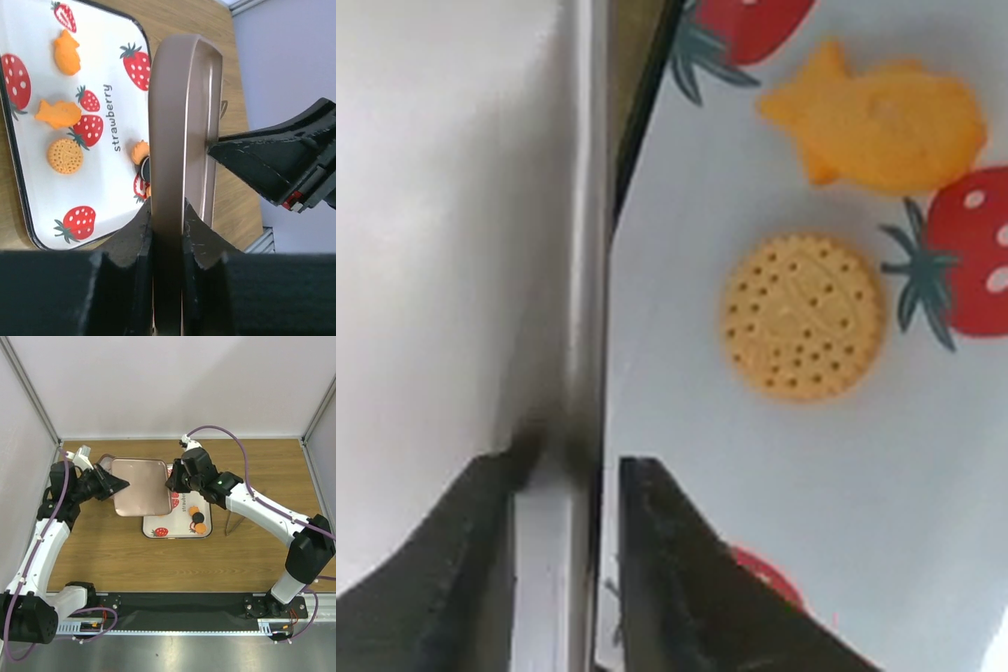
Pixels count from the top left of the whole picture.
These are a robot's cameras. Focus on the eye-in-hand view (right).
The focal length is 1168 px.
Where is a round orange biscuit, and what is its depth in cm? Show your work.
Pixel: (804, 313)
Edges: (804, 233), (804, 403)
Apparent size = 403 - 233 = 170 px
Physical size ≈ 5.0 cm
Distance = focal length · physical size / apparent size = 1168 · 5.0 / 170 = 34.4 cm
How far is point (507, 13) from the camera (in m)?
0.148
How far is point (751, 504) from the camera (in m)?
0.340
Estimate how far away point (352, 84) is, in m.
0.158
